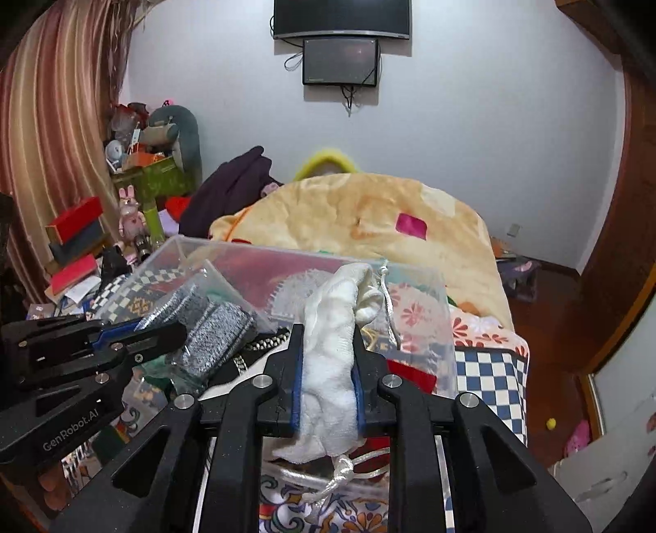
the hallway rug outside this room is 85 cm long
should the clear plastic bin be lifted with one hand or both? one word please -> both
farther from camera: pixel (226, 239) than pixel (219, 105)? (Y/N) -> N
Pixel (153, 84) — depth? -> 118.3 cm
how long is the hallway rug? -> 85 cm long
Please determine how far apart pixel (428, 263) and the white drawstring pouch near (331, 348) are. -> 48.3 cm
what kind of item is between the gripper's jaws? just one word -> cloth
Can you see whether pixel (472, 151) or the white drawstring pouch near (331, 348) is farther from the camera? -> pixel (472, 151)
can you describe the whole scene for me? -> it's a cluttered bedroom with a bed covered in a yellowish blanket and a clear plastic bin of stuff in front of it. a screen is mounted high on the pale wall, with a striped curtain and a pile of toys and boxes on the left. on the right there's a dark wooden floor with a few small things lying on it.
